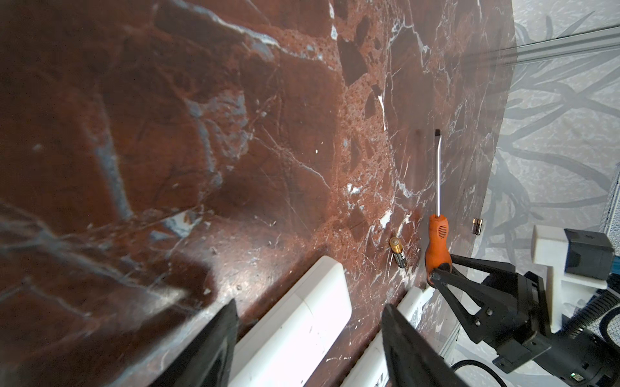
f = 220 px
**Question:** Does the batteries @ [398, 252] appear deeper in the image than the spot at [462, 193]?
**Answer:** no

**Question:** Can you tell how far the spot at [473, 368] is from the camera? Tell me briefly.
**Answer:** Roughly 66.1 centimetres.

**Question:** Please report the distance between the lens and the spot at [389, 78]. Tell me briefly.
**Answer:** Depth: 17.0 centimetres.

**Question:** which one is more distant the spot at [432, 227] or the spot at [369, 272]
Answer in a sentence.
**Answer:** The spot at [432, 227], it's more distant.

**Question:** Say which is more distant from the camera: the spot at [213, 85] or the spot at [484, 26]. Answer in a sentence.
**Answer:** The spot at [484, 26] sits farther back.

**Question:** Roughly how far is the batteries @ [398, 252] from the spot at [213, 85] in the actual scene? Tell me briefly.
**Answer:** Estimated: 21.4 centimetres.

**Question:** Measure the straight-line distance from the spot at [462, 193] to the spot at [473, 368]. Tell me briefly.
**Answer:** Approximately 59.8 centimetres.

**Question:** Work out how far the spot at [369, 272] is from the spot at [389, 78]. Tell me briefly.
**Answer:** About 15.8 centimetres apart.

